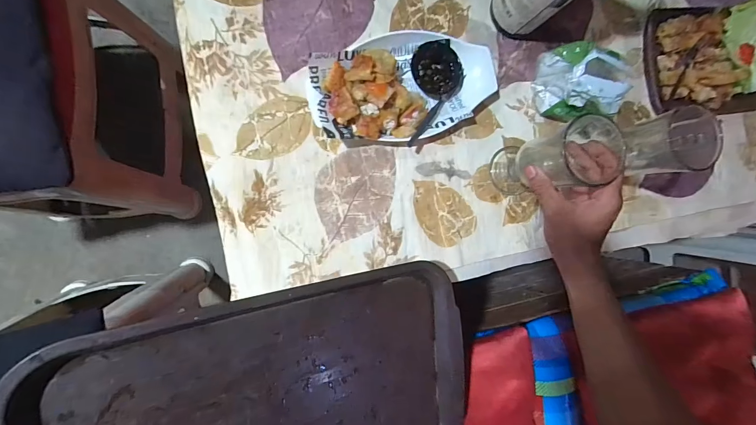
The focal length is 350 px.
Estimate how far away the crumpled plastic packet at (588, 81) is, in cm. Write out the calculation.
Edges: (532, 84), (632, 84)
Actual size: about 12.7 cm
Size in pixels = 632 - 532 = 100 px
Distance = focal length * actual size / size in pixels = 350 * 12.7 / 100 = 44.5 cm
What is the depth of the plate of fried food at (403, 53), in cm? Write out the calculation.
Edges: (306, 99), (496, 74)
Actual size: about 23.3 cm
Size in pixels = sqrt((496 - 306)^2 + (99 - 74)^2) = 192 px
Distance = focal length * actual size / size in pixels = 350 * 23.3 / 192 = 42.5 cm
